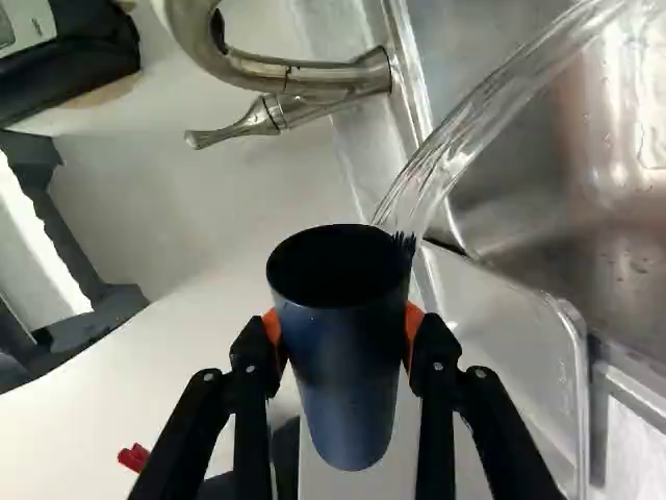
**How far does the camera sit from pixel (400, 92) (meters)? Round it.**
around 0.31 m

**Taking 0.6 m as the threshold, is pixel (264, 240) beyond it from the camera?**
no

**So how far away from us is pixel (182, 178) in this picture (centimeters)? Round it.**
around 42 cm

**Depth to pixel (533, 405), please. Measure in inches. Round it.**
around 11 in

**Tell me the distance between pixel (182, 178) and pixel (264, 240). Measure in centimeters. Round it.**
around 17 cm

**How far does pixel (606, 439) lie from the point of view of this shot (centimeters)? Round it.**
around 20 cm

